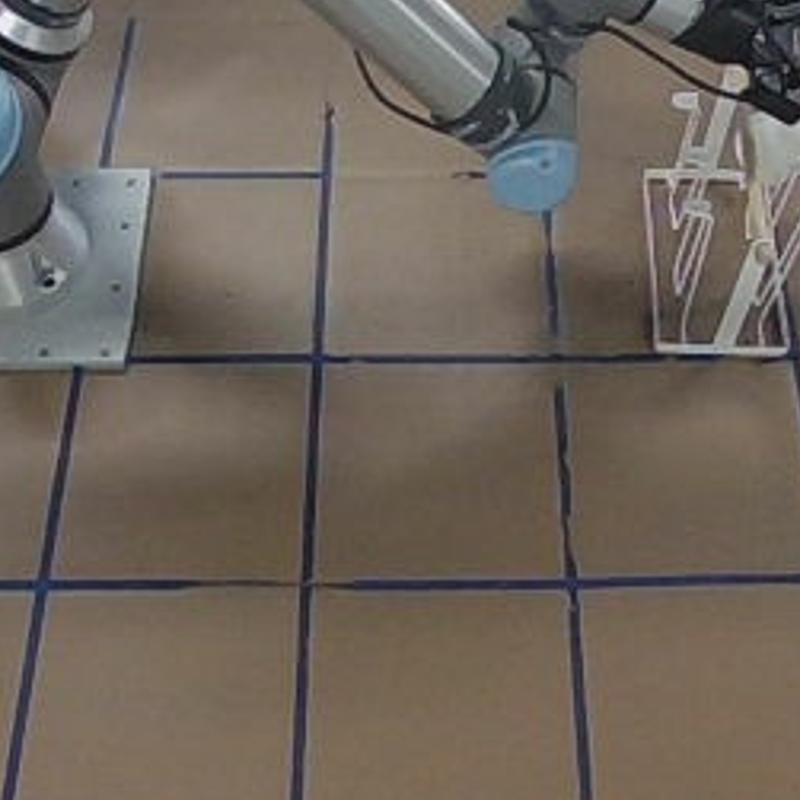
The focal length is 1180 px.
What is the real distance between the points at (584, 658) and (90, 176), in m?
0.738
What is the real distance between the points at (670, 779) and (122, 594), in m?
0.504
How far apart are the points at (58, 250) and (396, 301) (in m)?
0.341
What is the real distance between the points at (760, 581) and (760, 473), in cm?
11.2
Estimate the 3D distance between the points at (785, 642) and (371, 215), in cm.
60.9
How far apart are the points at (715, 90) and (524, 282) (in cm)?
26.4
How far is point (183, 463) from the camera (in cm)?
112.5
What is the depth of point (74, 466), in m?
1.125
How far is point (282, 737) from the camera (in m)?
0.995
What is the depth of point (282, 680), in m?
1.019
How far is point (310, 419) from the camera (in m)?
1.147
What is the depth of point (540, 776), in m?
0.977
